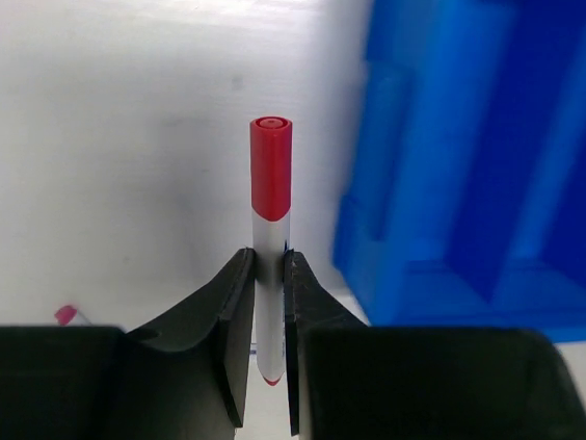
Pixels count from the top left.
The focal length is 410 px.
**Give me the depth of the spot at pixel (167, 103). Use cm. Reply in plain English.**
The camera sees the spot at pixel (167, 103) at a depth of 22 cm.

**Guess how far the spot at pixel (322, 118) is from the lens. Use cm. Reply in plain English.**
The spot at pixel (322, 118) sits 24 cm from the camera.

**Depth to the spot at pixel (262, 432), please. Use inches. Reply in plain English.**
Looking through the camera, the spot at pixel (262, 432) is about 14 in away.

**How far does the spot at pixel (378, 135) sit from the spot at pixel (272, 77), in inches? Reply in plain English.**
The distance of the spot at pixel (272, 77) from the spot at pixel (378, 135) is about 3 in.

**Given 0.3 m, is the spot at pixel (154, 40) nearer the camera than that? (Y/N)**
Y

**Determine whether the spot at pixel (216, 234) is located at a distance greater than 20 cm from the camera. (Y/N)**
Y

